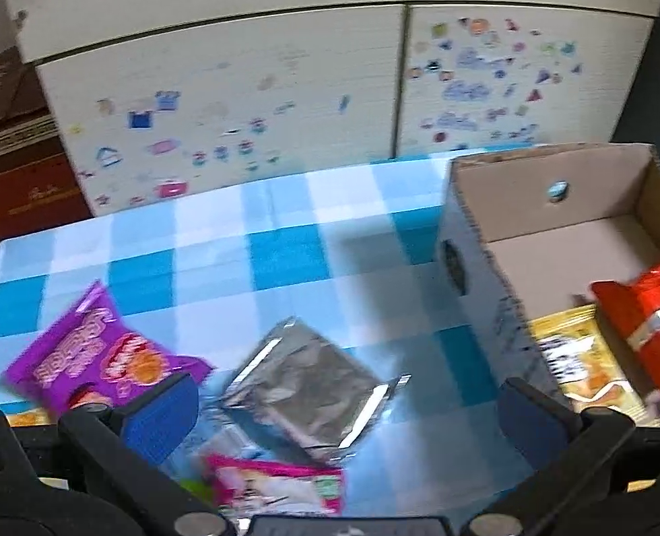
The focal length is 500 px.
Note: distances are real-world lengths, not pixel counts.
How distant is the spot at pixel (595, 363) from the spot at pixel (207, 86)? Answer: 31.3 cm.
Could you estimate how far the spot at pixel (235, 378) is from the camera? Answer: 29.2 cm.
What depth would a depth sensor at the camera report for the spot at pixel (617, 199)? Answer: 35.0 cm.
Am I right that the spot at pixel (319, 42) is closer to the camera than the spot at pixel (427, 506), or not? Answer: Nope.
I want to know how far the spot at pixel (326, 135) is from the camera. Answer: 39.1 cm.
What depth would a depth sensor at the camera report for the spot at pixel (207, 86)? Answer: 33.2 cm.
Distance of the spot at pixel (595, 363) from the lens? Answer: 26.3 cm.
